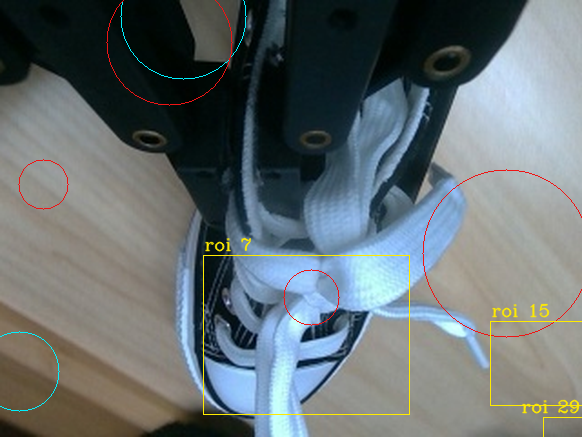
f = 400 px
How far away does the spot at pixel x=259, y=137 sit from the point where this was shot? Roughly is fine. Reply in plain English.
0.08 meters from the camera.
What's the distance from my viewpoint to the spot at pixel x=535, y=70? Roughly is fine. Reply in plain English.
0.16 meters.
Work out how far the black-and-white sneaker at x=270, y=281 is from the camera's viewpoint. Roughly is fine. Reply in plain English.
Maybe 0.09 meters.
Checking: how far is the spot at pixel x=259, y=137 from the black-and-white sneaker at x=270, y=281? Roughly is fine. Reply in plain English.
Best guess: 0.03 meters.
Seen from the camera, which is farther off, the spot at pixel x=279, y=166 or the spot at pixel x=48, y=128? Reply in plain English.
It would be the spot at pixel x=48, y=128.
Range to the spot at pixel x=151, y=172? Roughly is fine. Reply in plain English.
0.18 meters or so.
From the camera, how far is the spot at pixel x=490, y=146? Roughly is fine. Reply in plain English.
Its depth is about 0.18 meters.
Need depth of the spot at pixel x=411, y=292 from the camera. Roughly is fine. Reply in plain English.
Depth: 0.21 meters.
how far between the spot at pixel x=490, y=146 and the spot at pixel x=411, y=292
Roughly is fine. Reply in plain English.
Roughly 0.08 meters.
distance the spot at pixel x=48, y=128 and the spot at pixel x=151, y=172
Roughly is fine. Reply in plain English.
Approximately 0.05 meters.
